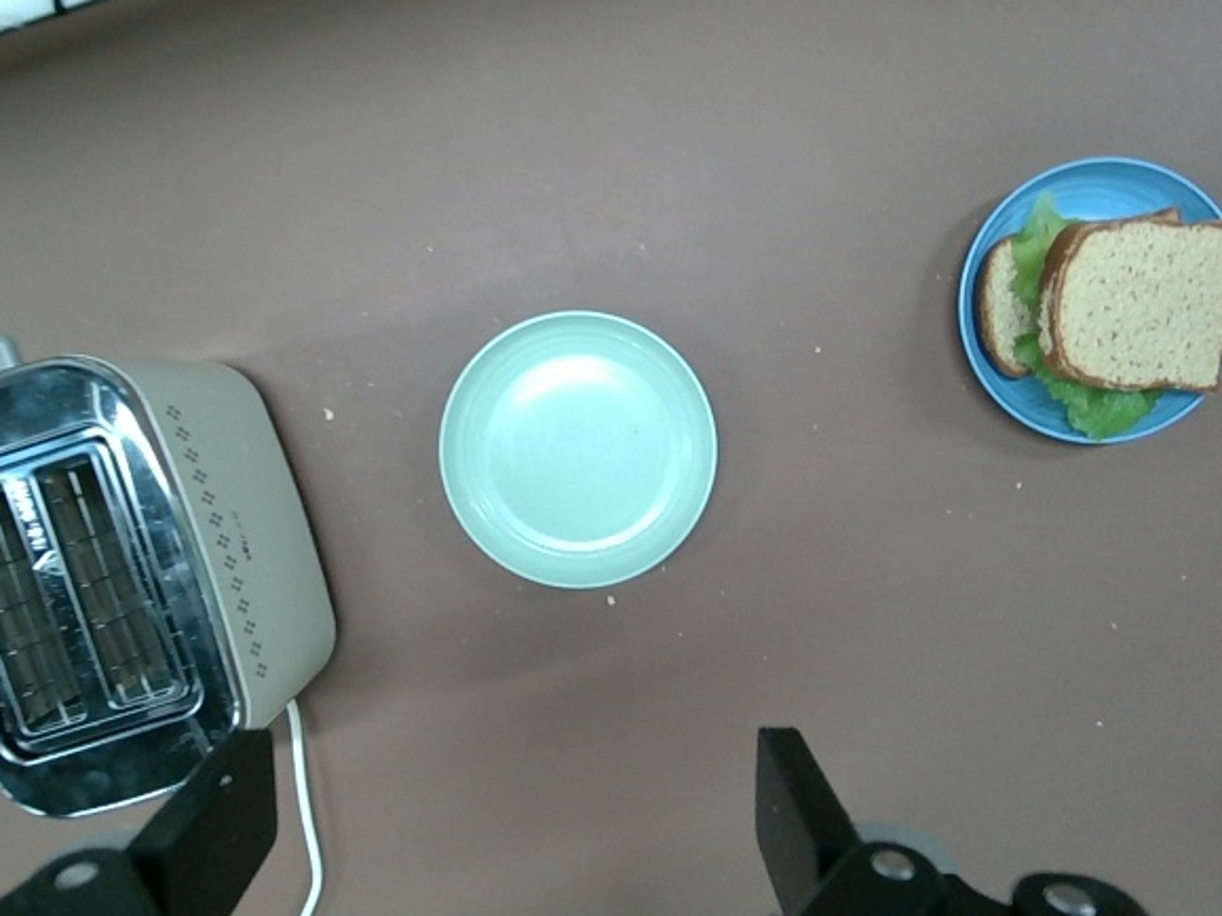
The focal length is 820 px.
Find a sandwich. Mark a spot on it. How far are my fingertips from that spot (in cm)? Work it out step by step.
Where the fingertips would meet: pixel (519, 744), depth: about 16.4 cm
Sandwich: pixel (1142, 300), depth: about 52.7 cm
Ahead = object depth - fingertip depth = 52.7 - 16.4 = 36.3 cm
Right of the fingertips: about 38.3 cm
Down from the fingertips: about -15.0 cm
Total distance = sqrt(ahead^2 + right^2 + down^2) = sqrt(36.3^2 + 38.3^2 + (-15.0)^2) = 54.9 cm
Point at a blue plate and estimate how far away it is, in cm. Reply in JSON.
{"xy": [1102, 176], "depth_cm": 57.7}
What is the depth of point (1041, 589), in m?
0.605
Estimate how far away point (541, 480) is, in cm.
60.6
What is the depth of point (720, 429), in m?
0.606
